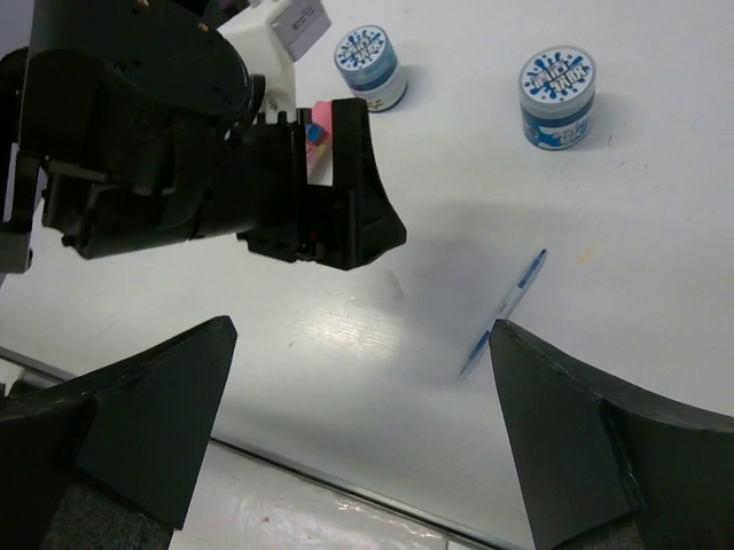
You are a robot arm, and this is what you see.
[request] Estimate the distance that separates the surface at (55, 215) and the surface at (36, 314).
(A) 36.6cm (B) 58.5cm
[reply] (B) 58.5cm
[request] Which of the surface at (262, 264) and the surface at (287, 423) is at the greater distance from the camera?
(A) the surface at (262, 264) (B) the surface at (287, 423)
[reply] (A) the surface at (262, 264)
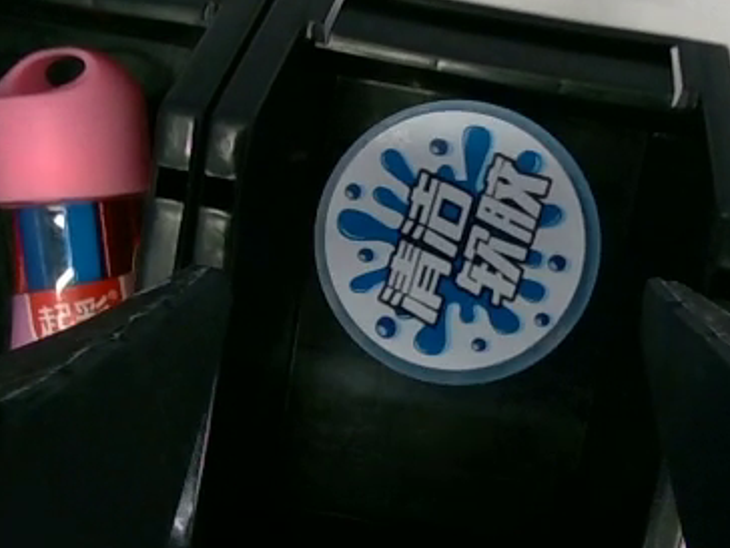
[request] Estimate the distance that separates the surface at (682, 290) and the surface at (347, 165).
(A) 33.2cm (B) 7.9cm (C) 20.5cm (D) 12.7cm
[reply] (B) 7.9cm
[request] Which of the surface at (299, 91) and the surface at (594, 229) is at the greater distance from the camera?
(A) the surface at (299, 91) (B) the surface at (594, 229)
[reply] (A) the surface at (299, 91)
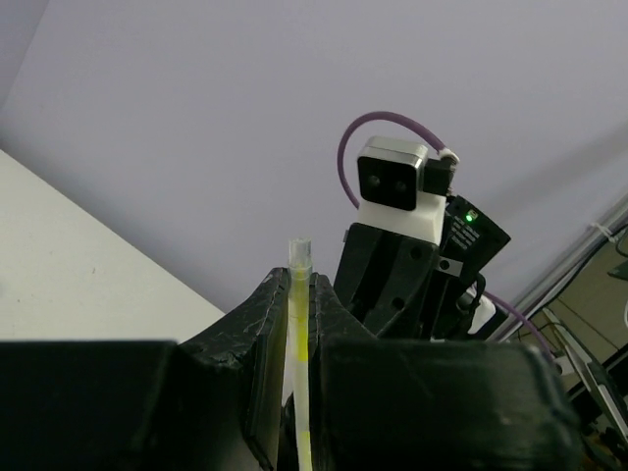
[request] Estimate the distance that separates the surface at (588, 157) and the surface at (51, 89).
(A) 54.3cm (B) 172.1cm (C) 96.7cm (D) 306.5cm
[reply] (C) 96.7cm
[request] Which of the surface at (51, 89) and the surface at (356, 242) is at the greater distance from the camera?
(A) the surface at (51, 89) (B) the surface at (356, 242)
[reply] (A) the surface at (51, 89)
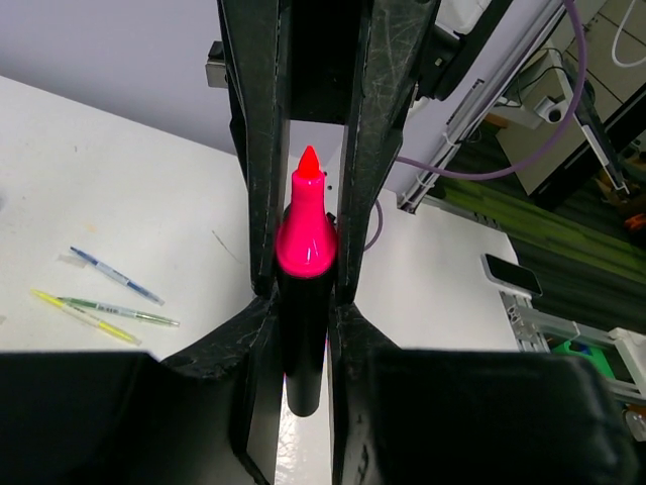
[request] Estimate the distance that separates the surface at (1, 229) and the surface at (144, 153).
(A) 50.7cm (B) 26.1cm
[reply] (B) 26.1cm
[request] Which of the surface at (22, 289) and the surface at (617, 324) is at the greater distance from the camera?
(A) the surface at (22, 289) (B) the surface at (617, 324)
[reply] (B) the surface at (617, 324)
